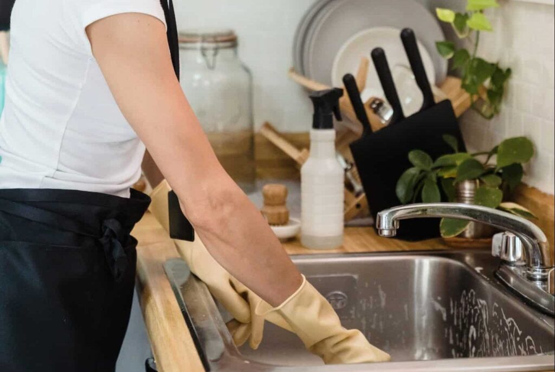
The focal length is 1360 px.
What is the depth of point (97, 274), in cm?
178.2
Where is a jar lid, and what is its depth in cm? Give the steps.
Pixel: (208, 38)
Edge pixels: (178, 37), (236, 38)
Size in pixels = √((236 − 178)² + (38 − 37)²) = 58 px
True size ≈ 10.6 cm
Depth = focal length × true size / size in pixels = 1360 × 10.6 / 58 = 248.6 cm
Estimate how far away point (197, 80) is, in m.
2.476
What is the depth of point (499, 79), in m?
2.224
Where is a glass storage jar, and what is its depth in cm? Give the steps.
Pixel: (221, 98)
Edge pixels: (200, 30), (249, 191)
Size in pixels = √((249 − 200)² + (191 − 30)²) = 168 px
True size ≈ 31.0 cm
Depth = focal length × true size / size in pixels = 1360 × 31.0 / 168 = 251.0 cm
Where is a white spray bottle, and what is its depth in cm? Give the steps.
Pixel: (323, 178)
Edge pixels: (321, 249), (325, 90)
Size in pixels = √((325 − 321)² + (249 − 90)²) = 159 px
True size ≈ 24.9 cm
Depth = focal length × true size / size in pixels = 1360 × 24.9 / 159 = 213.0 cm
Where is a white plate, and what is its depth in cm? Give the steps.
Pixel: (393, 60)
Edge pixels: (341, 46), (432, 84)
Size in pixels = √((432 − 341)² + (84 − 46)²) = 99 px
True size ≈ 17.8 cm
Depth = focal length × true size / size in pixels = 1360 × 17.8 / 99 = 244.5 cm
